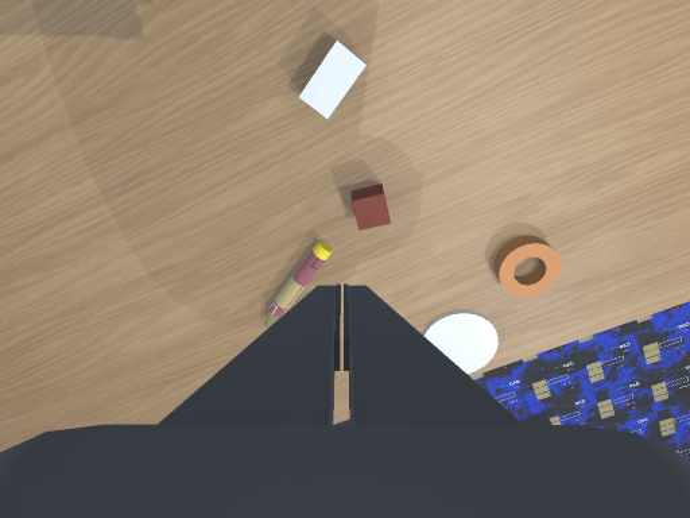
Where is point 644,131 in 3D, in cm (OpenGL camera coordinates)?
(27.1, 11.5, -41.2)

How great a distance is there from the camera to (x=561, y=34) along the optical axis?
1.235ft

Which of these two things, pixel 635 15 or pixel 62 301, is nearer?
pixel 635 15

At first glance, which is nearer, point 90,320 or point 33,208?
point 33,208

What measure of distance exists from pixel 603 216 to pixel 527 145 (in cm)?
11.2

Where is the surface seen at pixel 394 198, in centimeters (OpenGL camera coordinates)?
(4.8, 5.8, -44.0)

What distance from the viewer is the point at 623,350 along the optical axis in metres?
1.602

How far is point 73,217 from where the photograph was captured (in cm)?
44.8

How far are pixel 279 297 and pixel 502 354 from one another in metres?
0.263

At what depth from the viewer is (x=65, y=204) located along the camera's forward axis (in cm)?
44.2

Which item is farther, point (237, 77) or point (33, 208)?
point (33, 208)

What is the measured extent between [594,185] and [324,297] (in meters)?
0.403

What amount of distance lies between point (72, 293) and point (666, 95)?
607 millimetres

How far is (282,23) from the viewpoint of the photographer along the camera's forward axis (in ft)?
1.222

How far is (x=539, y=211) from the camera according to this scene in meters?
0.446

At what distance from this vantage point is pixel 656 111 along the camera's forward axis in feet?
1.325

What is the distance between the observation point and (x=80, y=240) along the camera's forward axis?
0.459 m
